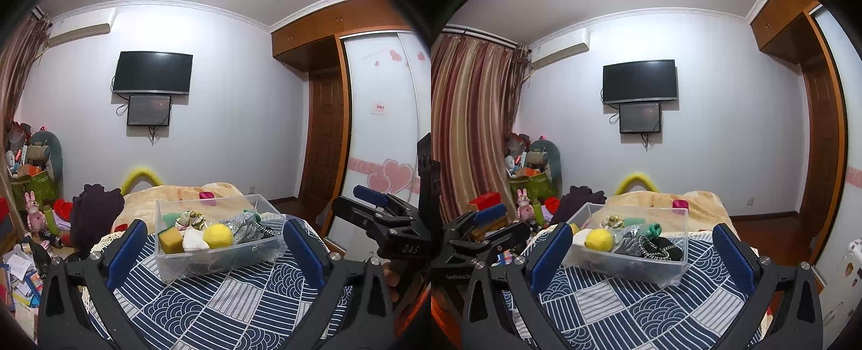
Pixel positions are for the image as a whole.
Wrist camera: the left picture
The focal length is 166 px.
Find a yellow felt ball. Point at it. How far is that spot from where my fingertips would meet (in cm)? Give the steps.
Where the fingertips would meet: at (215, 217), depth ≈ 13.1 cm
Yellow felt ball: at (217, 235), depth ≈ 24.1 cm
Ahead = object depth - fingertip depth = 24.1 - 13.1 = 11.0 cm
Right of the fingertips ≈ 0.3 cm
Down from the fingertips ≈ 6.0 cm
Straight-line distance = √(ahead² + right² + down²) = √(11.0² + 0.3² + 6.0²) = 12.5 cm
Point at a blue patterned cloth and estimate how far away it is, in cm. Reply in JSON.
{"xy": [229, 304], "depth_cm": 20.3}
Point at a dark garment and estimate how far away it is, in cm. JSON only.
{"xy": [94, 210], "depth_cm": 59.5}
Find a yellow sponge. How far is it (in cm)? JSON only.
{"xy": [170, 240], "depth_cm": 22.7}
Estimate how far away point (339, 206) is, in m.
0.115
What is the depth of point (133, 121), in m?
1.292
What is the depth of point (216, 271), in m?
0.257
